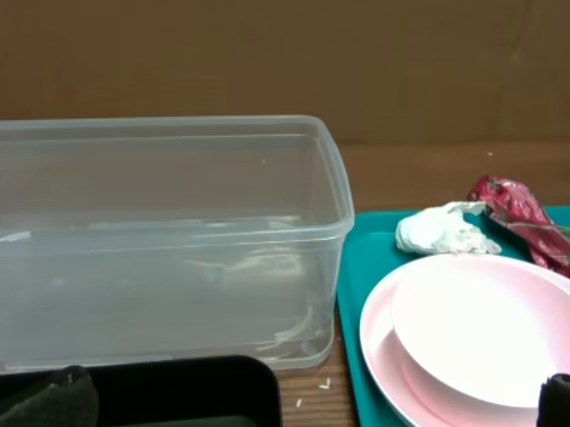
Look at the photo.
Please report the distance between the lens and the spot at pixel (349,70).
573 mm
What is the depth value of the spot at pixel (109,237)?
247 mm
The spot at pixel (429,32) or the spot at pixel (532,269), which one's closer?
the spot at pixel (532,269)
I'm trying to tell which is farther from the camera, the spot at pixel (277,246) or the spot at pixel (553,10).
the spot at pixel (553,10)
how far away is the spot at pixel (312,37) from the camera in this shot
553 mm
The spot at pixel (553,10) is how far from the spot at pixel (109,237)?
571 mm
